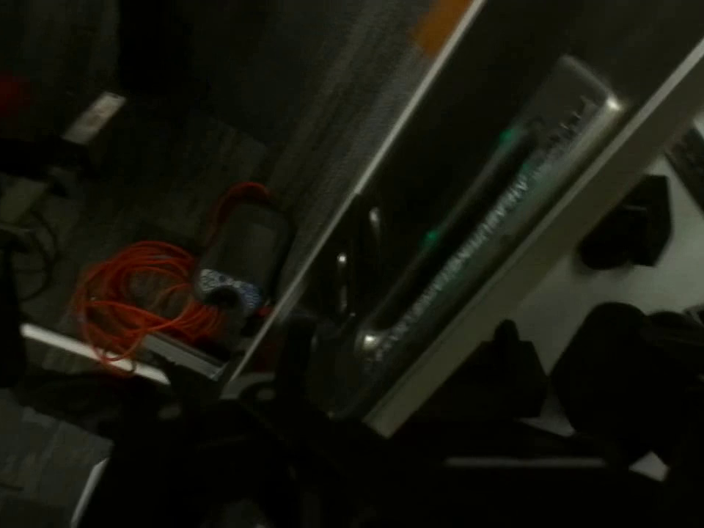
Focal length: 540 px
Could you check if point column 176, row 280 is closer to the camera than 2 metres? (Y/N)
Y
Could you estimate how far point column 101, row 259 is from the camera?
The depth is 128.2 centimetres.
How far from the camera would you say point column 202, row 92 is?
Roughly 103.6 centimetres from the viewpoint.
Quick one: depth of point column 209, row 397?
141.3 centimetres or so.
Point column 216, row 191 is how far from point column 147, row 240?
About 22.1 centimetres apart.
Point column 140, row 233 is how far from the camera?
Looks like 123.9 centimetres.
